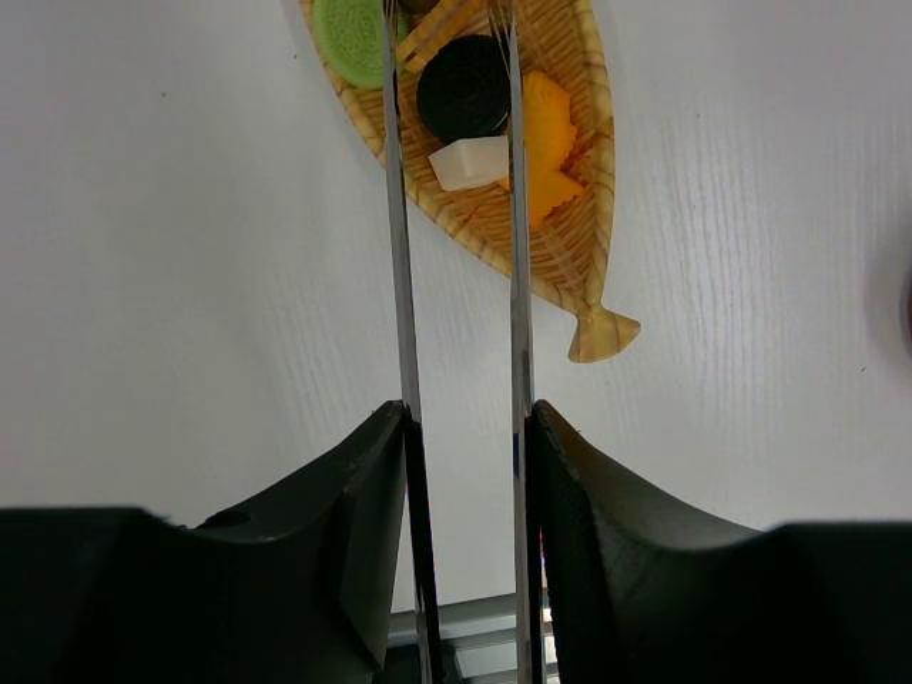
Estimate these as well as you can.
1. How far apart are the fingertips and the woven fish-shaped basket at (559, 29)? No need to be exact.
17 cm
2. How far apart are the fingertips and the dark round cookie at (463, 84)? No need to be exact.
15 cm
